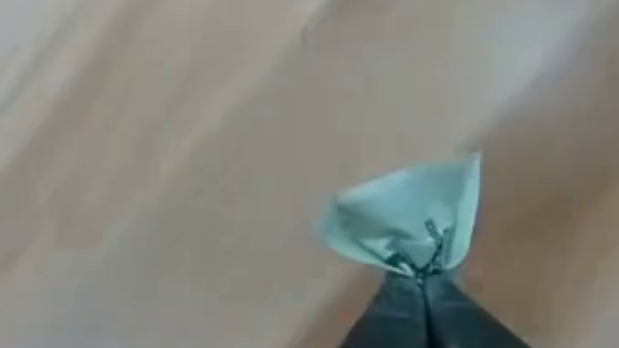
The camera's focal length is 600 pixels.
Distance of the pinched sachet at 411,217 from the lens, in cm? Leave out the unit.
12

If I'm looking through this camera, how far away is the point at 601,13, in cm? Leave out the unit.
12

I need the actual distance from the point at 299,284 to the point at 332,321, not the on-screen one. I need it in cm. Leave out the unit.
1

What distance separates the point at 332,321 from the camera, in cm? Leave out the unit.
13

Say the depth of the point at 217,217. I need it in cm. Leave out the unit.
13

